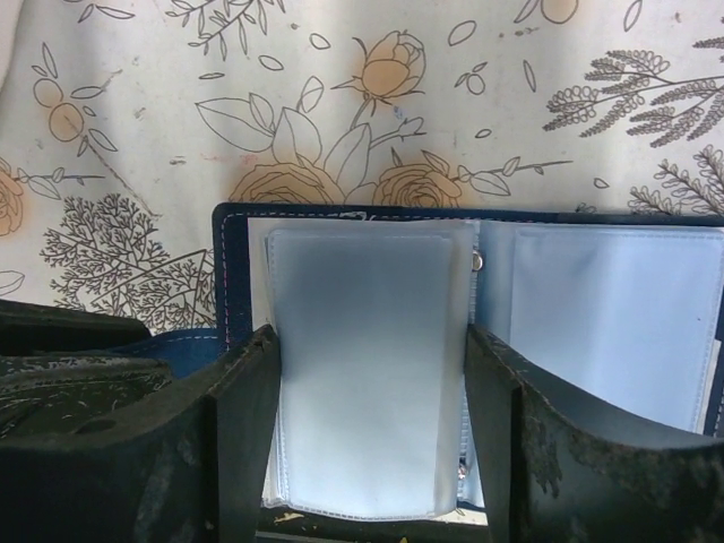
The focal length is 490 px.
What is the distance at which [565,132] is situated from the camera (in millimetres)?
134

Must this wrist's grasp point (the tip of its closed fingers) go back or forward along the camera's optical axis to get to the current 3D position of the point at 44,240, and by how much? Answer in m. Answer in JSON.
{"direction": "forward", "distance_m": 0.022}

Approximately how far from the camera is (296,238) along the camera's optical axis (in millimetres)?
138

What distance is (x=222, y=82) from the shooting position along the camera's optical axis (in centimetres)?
14.6

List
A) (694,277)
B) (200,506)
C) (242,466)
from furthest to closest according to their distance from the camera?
(694,277), (242,466), (200,506)

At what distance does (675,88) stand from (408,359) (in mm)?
103

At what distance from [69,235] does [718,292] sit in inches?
8.08

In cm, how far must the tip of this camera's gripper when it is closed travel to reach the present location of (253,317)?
3.7

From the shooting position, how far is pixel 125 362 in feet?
0.42

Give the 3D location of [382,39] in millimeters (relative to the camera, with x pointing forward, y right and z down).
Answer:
(135, 6, -64)

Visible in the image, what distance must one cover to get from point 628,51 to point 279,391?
0.454 ft

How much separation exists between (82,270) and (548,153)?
0.515ft

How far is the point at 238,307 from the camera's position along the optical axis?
152 millimetres

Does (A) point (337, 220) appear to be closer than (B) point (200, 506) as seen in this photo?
No

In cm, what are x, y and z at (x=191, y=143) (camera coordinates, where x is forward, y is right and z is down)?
(15.3, -5.2, -4.0)

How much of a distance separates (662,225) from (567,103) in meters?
0.04

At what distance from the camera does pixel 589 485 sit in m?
0.06

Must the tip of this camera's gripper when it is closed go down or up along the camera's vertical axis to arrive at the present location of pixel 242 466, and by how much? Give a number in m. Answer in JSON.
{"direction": "down", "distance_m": 0.021}

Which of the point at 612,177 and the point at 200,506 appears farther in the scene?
the point at 612,177

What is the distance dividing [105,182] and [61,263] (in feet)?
0.12

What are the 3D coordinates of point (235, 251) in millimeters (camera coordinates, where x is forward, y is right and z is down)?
(150, -38, -6)

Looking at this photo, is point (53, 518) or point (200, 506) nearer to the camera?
point (53, 518)

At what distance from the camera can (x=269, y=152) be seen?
0.15 meters

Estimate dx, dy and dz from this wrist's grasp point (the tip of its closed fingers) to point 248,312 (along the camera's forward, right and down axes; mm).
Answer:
(2, -38, -7)

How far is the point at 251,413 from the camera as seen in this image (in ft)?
0.36

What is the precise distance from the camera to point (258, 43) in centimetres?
14.1

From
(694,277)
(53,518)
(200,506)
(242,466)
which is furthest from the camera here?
(694,277)
